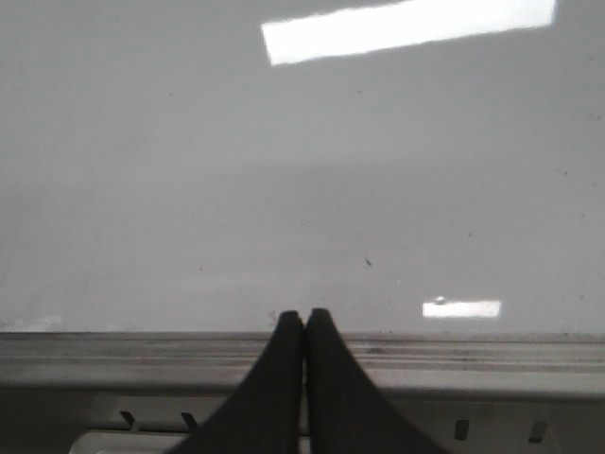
| the rail located at (492,349) depth from viewpoint | 156 mm. |
| point (335,16) camera depth | 183 mm. |
| point (68,359) z distance from camera | 175 mm. |
| 3D dist the rail located at (492,349) to point (253,357) | 82 mm. |
| distance camera to point (55,321) | 185 mm. |
| distance from camera to point (253,357) | 166 mm. |
| depth reading for point (188,70) | 189 mm. |
| point (455,319) depth | 165 mm. |
